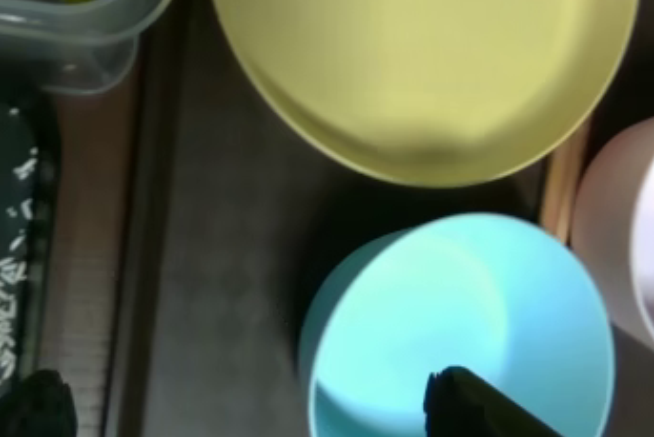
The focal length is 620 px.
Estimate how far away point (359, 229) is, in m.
0.252
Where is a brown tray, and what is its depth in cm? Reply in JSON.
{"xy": [237, 239], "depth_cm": 23.9}
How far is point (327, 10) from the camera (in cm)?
24.2
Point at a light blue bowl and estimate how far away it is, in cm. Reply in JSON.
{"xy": [462, 292], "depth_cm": 25.6}
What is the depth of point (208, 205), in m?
0.236
